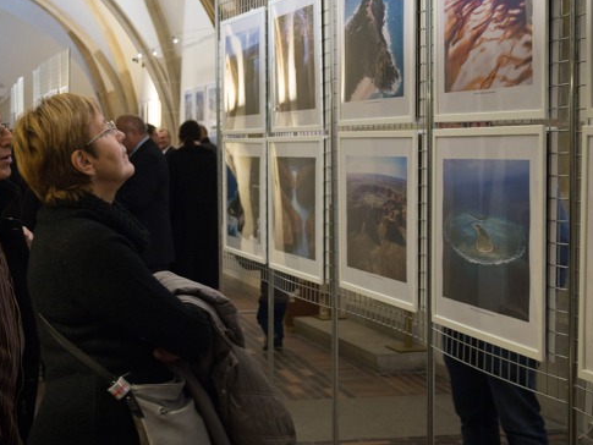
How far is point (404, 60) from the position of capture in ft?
12.1

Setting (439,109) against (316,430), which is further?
(316,430)

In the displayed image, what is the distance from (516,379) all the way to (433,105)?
0.87 m

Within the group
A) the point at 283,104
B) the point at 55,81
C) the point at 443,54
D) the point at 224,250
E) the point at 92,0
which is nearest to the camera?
the point at 443,54

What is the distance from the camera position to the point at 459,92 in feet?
10.8

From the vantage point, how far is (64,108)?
290 cm

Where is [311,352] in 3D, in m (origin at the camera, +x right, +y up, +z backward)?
(0.06, -0.57, -5.06)

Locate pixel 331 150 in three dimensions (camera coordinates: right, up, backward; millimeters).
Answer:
(137, 277, -4441)

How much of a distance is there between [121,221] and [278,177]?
2.24 meters

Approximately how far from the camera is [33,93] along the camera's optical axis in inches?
953

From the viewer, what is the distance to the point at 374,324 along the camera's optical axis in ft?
13.6

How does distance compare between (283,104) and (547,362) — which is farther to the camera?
(283,104)

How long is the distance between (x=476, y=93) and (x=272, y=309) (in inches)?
92.8

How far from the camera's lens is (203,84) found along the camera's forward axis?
13.3 m

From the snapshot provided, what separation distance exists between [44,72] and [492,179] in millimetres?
18755

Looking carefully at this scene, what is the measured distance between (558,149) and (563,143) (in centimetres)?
2

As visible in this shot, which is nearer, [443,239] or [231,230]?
[443,239]

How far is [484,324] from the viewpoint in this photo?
3.19m

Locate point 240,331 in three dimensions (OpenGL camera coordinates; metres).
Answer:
(-0.15, -0.28, -2.96)

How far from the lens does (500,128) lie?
10.00ft

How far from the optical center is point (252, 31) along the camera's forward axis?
5.32m

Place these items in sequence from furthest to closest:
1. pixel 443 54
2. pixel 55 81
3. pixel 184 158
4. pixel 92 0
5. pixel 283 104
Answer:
pixel 92 0, pixel 55 81, pixel 184 158, pixel 283 104, pixel 443 54

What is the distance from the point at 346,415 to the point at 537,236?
1919mm
